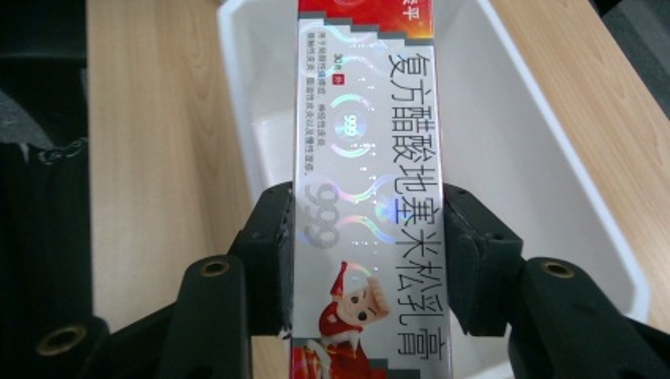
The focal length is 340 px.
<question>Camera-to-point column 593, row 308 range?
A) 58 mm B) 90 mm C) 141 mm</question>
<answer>A</answer>
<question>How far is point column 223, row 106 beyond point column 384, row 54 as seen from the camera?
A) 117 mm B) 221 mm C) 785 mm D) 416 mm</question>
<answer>B</answer>
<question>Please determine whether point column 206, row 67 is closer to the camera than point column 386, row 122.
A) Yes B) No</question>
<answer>B</answer>
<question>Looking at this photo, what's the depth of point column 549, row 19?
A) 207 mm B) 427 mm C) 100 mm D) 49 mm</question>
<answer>B</answer>
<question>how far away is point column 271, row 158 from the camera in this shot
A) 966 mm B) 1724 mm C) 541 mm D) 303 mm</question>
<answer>D</answer>
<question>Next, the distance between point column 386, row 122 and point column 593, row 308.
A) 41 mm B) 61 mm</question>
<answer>B</answer>
